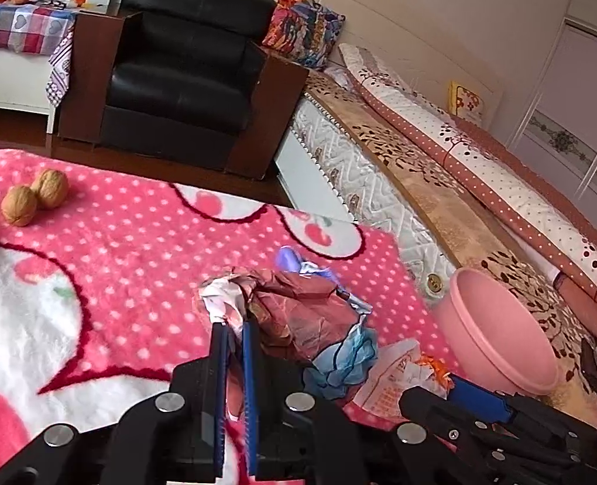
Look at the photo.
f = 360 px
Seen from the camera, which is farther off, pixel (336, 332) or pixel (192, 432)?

Pixel (336, 332)

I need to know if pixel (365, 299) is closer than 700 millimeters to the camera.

Yes

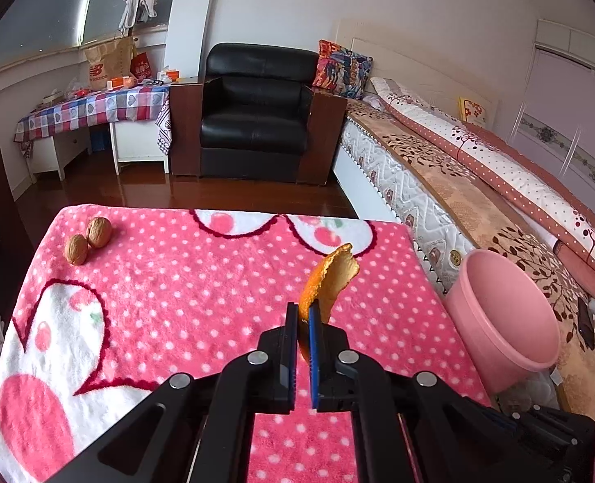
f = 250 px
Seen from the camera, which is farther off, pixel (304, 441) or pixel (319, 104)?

Pixel (319, 104)

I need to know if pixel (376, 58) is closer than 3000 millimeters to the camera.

Yes

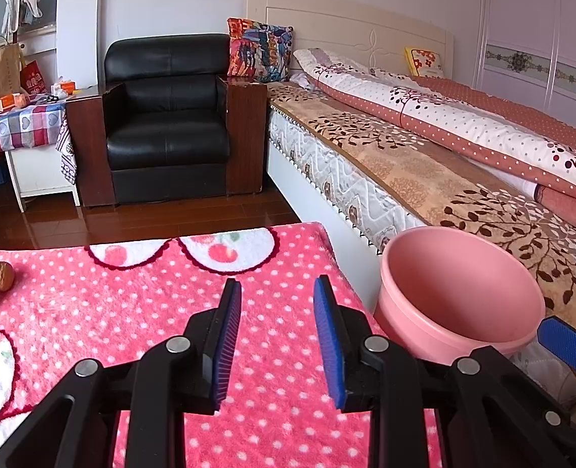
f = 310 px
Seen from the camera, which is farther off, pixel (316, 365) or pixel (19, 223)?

Pixel (19, 223)

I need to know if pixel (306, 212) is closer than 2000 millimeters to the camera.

Yes

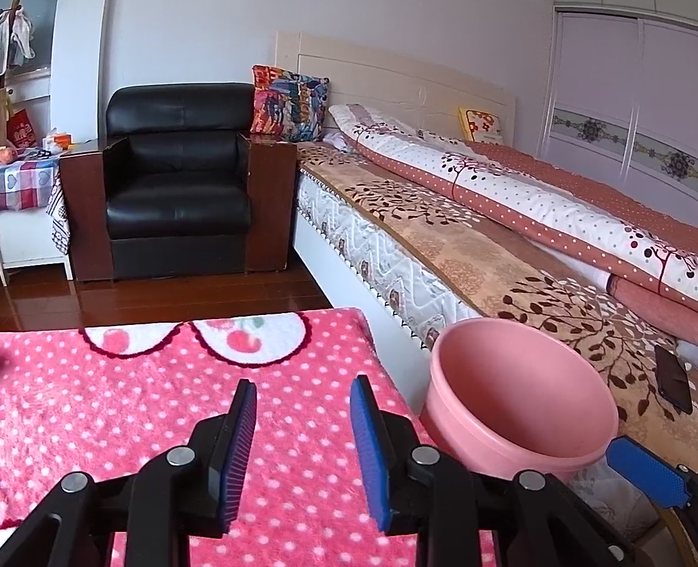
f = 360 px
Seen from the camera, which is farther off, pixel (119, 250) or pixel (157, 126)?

Pixel (157, 126)

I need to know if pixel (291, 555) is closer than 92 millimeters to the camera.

No

